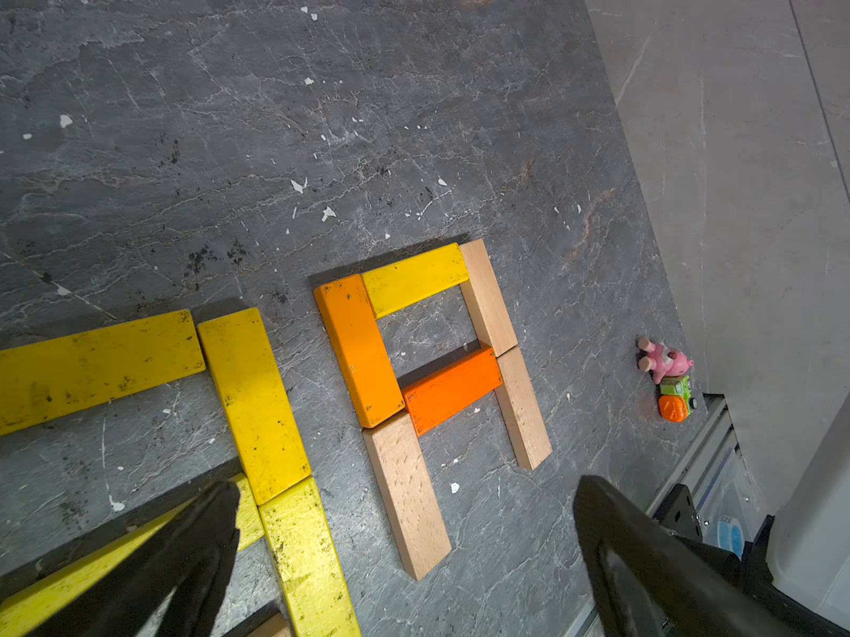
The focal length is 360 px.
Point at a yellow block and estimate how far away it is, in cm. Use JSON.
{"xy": [71, 363], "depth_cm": 14.8}
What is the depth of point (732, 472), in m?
0.520
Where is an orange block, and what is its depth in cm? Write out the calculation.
Pixel: (436, 396)
Opposite edges: (442, 369), (463, 408)
Size in the image = sqrt((463 - 442)**2 + (408 - 369)**2) = 44 px
Real size ~ 3.1 cm
Depth = focal length * real size / size in the image = 360 * 3.1 / 44 = 25.4 cm
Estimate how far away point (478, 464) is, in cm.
27.4
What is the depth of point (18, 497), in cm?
14.3
